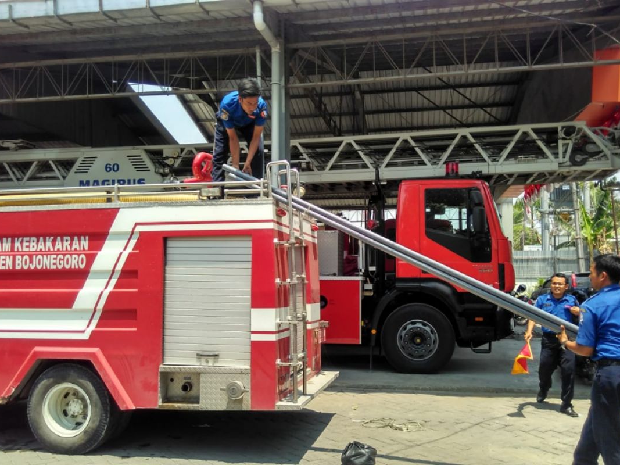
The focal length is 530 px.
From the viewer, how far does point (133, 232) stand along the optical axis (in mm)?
4675

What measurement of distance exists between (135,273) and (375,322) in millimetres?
4431

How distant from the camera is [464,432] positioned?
5489mm

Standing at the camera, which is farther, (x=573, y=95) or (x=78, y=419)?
(x=573, y=95)

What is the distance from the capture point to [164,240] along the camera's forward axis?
4642 mm

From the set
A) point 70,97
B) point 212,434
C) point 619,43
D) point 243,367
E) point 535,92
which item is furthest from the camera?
point 535,92

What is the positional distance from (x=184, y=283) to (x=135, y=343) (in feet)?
2.15

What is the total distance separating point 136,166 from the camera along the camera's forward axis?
1422 cm

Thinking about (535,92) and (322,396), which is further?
(535,92)

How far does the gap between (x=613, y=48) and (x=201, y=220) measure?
1081 cm

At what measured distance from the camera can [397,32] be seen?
1153cm

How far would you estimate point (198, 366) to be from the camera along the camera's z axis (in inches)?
177

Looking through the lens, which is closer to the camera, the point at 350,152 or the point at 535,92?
the point at 350,152

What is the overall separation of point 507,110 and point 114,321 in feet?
55.5

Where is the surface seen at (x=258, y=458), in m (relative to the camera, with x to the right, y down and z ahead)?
(-0.46, 2.00, 4.71)

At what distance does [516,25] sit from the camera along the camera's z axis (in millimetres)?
10776

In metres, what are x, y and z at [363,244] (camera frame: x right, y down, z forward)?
(0.87, 0.20, 8.70)

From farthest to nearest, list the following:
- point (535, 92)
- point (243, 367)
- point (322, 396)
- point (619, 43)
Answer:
point (535, 92) → point (619, 43) → point (322, 396) → point (243, 367)

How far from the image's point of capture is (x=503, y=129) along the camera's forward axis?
38.8 feet

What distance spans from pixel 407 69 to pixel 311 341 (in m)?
11.7

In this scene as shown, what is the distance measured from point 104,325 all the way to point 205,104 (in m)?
14.7

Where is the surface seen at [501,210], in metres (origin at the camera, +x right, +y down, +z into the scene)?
(5.82, -0.68, 16.19)

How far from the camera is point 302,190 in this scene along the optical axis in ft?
19.4
